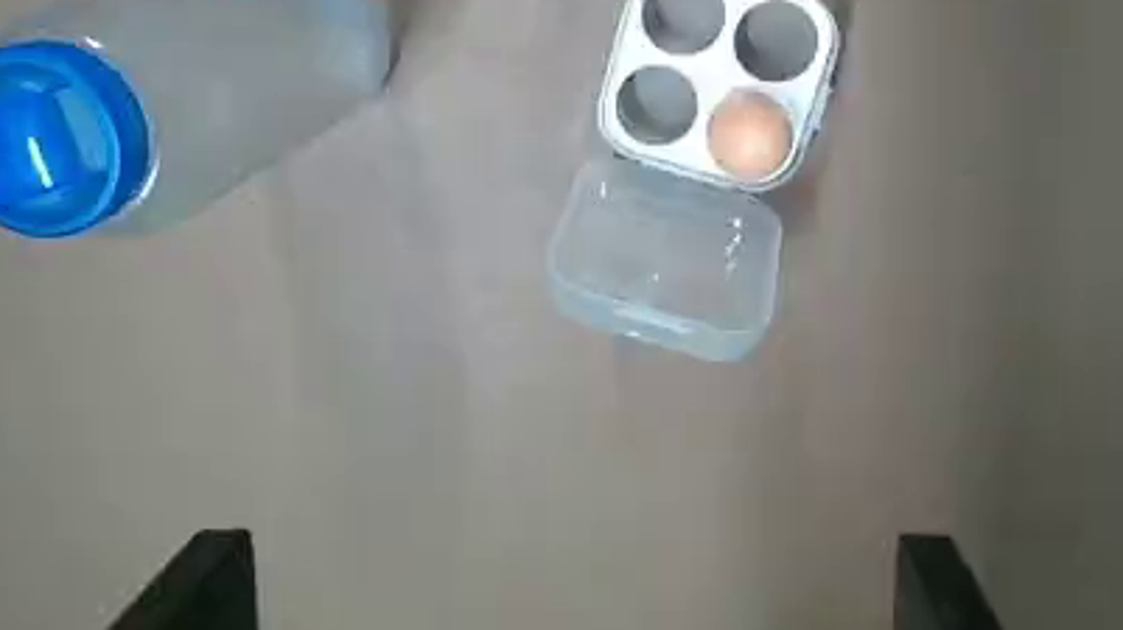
In a camera coordinate system whose z axis points into the scene, would the brown egg @ (751, 127) sit at a lower z than the bottle @ (121, 105)?
=> No.
Does moving the bottle @ (121, 105) a short way to the right in the image take it farther from the brown egg @ (751, 127)?
=> No.
Which of the brown egg @ (751, 127) or the bottle @ (121, 105) could a straight wire from the camera reach only using the longer length?
=> The brown egg.
Would placing the brown egg @ (751, 127) require more free space than placing the bottle @ (121, 105)?
=> No.
Hauling the bottle @ (121, 105) over to the brown egg @ (751, 127), which side of the bottle @ (121, 105) is the trailing side, left or right?
=> Left.
If a lid made to fit the egg carton @ (712, 29) were put over the brown egg @ (751, 127), would it be too small?
=> No.
